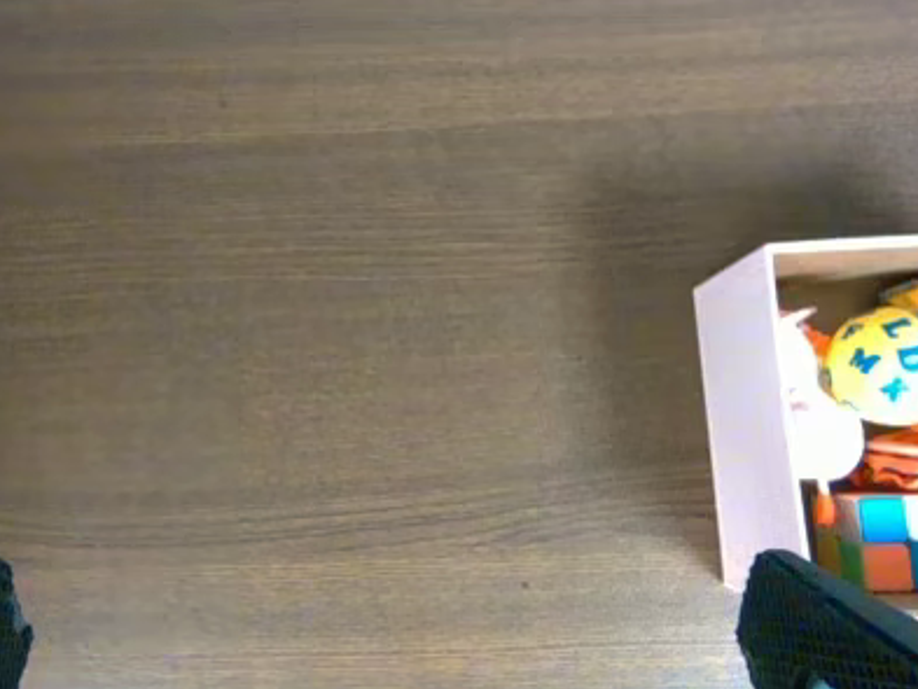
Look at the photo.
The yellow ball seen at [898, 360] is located 402 mm from the end effector's fingertips.
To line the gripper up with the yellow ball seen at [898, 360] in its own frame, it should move 266 mm to the right and 117 mm down.
